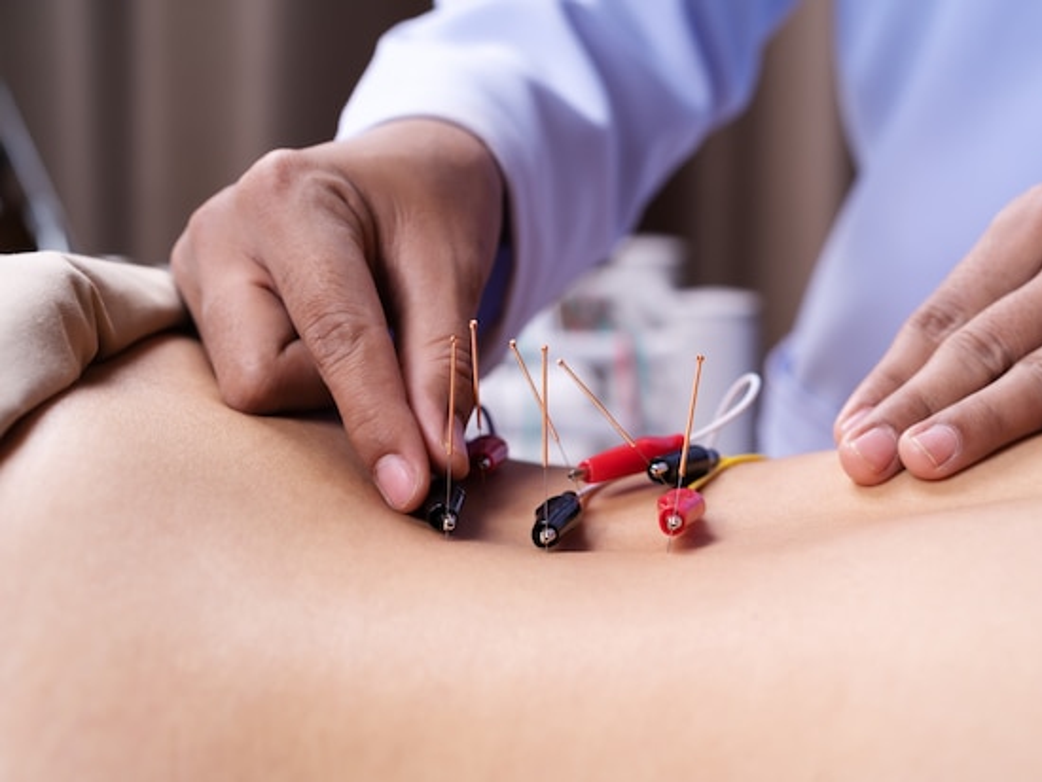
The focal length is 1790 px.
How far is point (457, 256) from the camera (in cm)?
50.7
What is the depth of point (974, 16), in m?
0.686
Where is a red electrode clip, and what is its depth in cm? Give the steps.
Location: (626, 459)
Endpoints: (571, 478), (682, 438)
Size in pixels = sqrt((682 - 571)^2 + (478 - 438)^2) = 118 px
True size: about 3.2 cm
Distance from the camera = focal length * true size / size in pixels = 1790 * 3.2 / 118 = 48.5 cm
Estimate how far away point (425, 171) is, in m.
0.520
